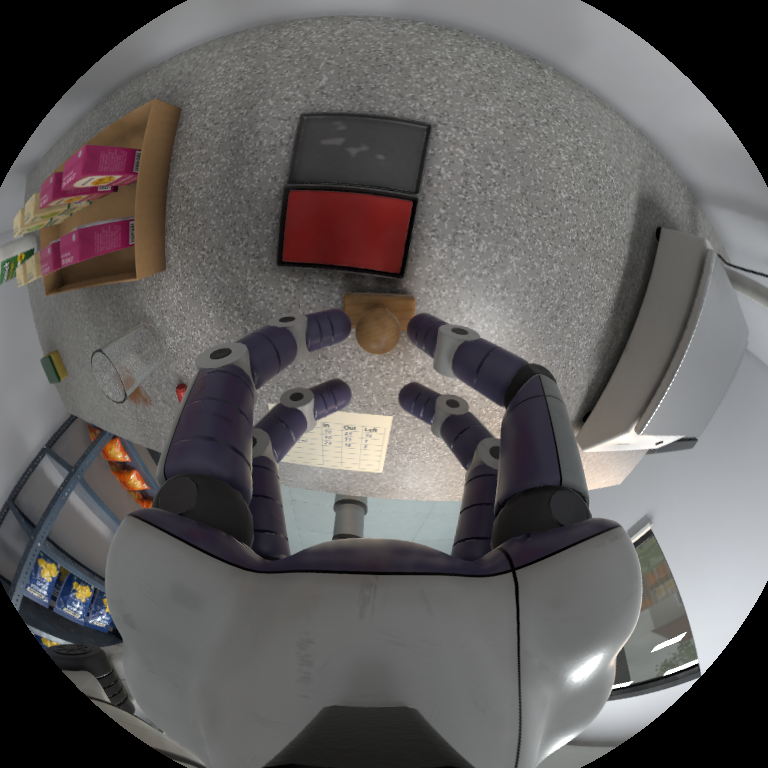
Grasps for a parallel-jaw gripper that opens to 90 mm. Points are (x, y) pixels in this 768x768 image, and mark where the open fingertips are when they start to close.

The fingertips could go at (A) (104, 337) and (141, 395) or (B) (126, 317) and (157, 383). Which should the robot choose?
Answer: A

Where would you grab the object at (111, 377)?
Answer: [[107, 331], [142, 395]]

